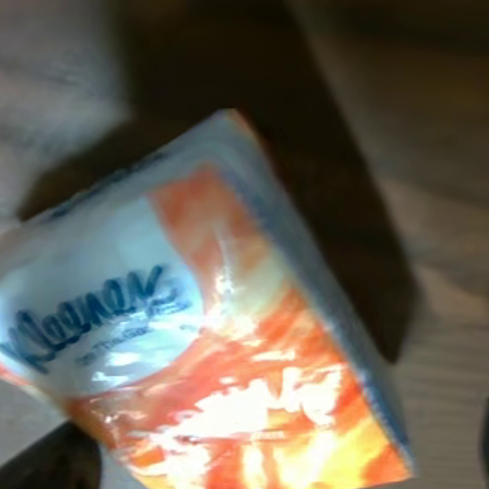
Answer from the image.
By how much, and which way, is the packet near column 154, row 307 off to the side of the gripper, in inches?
0.7 in left
